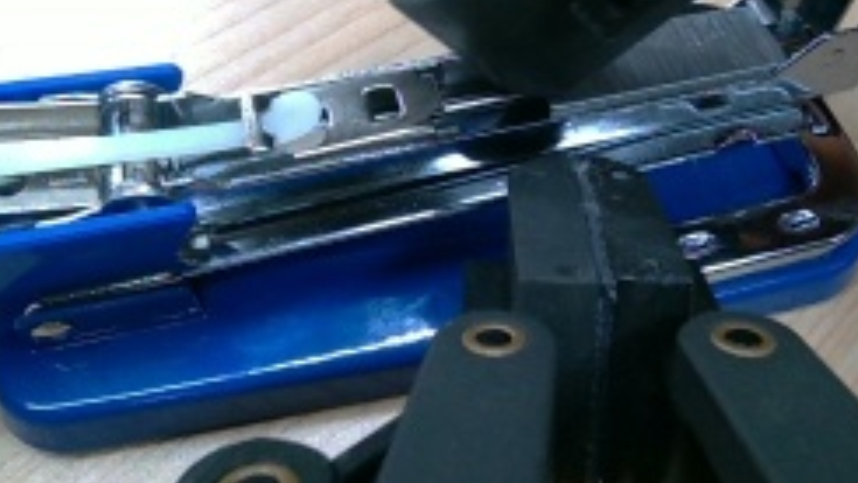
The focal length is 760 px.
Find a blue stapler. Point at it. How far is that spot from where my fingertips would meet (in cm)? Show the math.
Where the fingertips would meet: at (559, 260), depth ≈ 11.4 cm
Blue stapler: at (211, 246), depth ≈ 9.9 cm
Forward = object depth - fingertip depth = 9.9 - 11.4 = -1.5 cm
Right of the fingertips ≈ -4.7 cm
Down from the fingertips ≈ -0.3 cm
Total distance = sqrt(forward^2 + right^2 + down^2) = sqrt((-1.5)^2 + (-4.7)^2 + (-0.3)^2) = 4.9 cm
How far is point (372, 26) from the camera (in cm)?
15.3
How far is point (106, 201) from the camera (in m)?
0.089
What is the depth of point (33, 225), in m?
0.087
